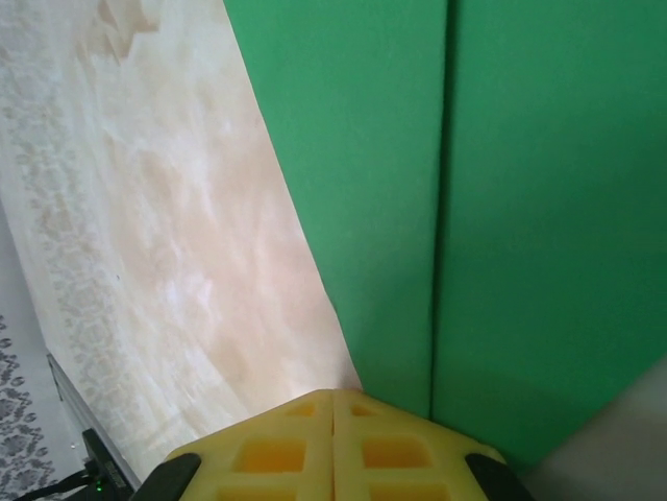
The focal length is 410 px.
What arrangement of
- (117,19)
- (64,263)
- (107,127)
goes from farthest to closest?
(64,263)
(107,127)
(117,19)

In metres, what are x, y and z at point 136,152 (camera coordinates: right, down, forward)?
(-0.070, -0.036, 0.144)

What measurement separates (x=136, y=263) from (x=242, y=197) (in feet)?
0.326

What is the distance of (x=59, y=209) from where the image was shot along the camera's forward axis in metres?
0.262

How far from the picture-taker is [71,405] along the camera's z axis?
50.3 centimetres

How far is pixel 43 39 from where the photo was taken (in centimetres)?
19.1

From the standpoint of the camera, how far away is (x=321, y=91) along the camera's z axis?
74 mm

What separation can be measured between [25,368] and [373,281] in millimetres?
660

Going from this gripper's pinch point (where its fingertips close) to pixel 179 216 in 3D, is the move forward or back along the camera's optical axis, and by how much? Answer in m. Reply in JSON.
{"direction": "forward", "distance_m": 0.038}

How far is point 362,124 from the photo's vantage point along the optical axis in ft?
0.225

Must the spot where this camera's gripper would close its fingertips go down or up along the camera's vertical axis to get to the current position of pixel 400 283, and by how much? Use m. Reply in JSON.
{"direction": "up", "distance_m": 0.030}

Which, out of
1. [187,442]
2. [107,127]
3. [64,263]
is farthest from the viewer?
[64,263]

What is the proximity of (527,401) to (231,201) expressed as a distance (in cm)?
8.0

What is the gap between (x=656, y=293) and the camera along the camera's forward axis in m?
0.046

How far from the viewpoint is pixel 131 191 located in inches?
6.19

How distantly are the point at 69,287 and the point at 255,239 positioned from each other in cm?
27.7

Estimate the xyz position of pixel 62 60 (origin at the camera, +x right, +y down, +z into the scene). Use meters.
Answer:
(-0.120, -0.086, 0.178)

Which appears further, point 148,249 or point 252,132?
point 148,249

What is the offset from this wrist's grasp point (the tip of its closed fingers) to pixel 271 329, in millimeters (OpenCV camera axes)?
(-17, -16, 15)

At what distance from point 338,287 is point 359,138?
3.0 cm

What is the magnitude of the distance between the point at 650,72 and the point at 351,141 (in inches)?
1.65

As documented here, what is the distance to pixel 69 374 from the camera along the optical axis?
44.4 centimetres

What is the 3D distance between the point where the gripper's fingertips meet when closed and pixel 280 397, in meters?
0.027

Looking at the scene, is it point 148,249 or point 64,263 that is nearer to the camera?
point 148,249

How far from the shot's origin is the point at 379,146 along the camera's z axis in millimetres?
67

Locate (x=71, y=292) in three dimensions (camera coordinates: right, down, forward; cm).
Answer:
(-19.9, 2.9, 30.7)

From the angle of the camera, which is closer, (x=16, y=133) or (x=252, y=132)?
(x=252, y=132)
